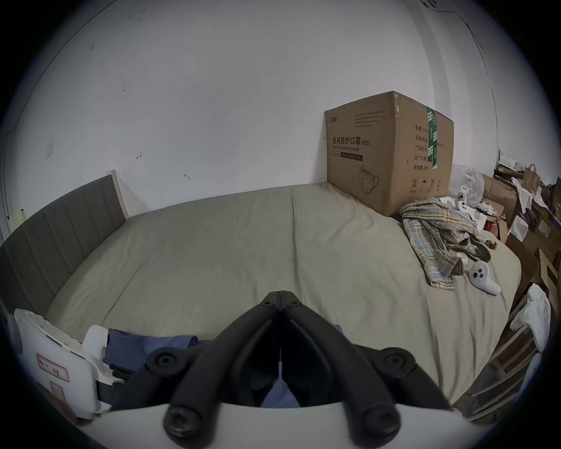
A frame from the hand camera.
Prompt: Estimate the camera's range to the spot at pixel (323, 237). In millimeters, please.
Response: Its depth is about 482mm.

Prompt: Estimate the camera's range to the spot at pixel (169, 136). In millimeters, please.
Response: Its depth is about 777mm.

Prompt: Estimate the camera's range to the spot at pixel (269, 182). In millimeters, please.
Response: Its depth is about 1043mm.

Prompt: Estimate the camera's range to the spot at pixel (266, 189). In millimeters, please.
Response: Its depth is about 1014mm.

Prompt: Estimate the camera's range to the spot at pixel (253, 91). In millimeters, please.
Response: Its depth is about 767mm.

